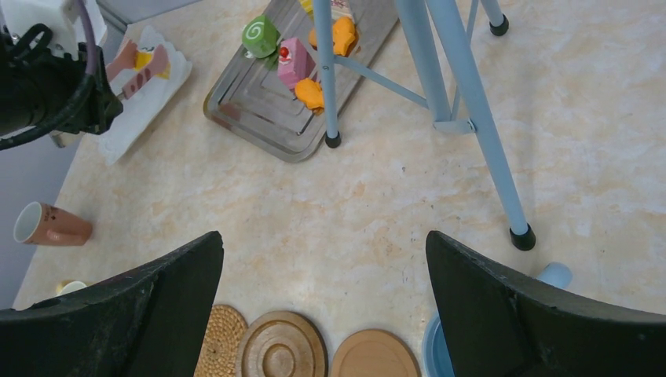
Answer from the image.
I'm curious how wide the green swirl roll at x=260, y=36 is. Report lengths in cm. roughly 6.2 centimetres
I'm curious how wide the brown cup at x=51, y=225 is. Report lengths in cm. roughly 6.4 centimetres
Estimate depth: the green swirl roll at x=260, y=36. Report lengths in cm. About 53.1 centimetres from the camera.
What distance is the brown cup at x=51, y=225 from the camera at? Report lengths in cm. 54.6 centimetres from the camera.
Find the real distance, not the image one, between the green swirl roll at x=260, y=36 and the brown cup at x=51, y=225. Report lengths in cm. Around 45.7 centimetres, point to point.
